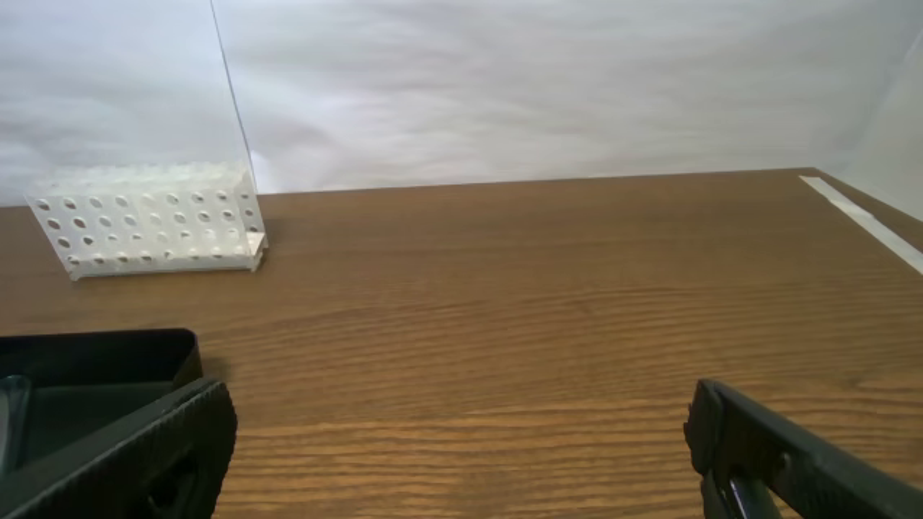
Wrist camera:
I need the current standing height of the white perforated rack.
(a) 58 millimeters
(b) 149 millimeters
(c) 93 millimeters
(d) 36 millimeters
c
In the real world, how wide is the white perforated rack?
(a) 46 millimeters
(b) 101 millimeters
b
